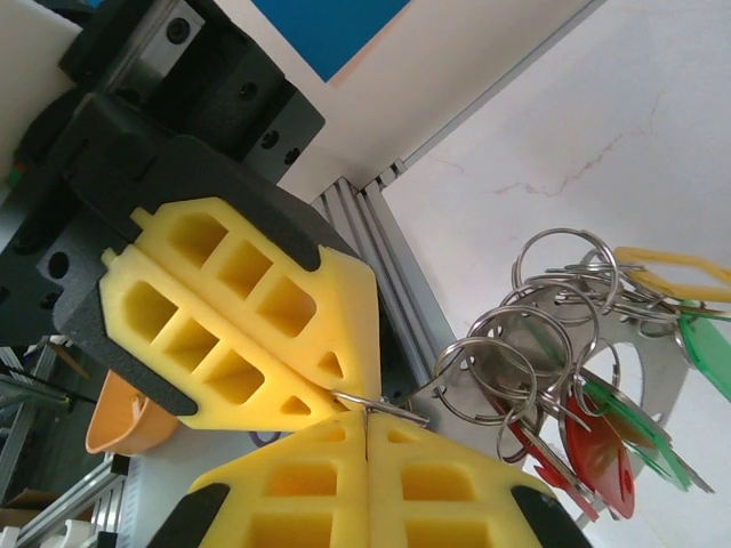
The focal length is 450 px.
(1) How much more depth does the point at (400, 23) have than the point at (57, 288)?
[A] 28.9 centimeters
[B] 47.6 centimeters
Solution: B
(2) Which is further off, the point at (366, 126) or the point at (199, 134)?
[A] the point at (366, 126)
[B] the point at (199, 134)
Solution: A
(3) I'm trying to figure out if the point at (452, 133) or the point at (280, 270) is closer to the camera. Which?
[A] the point at (452, 133)
[B] the point at (280, 270)
Solution: B
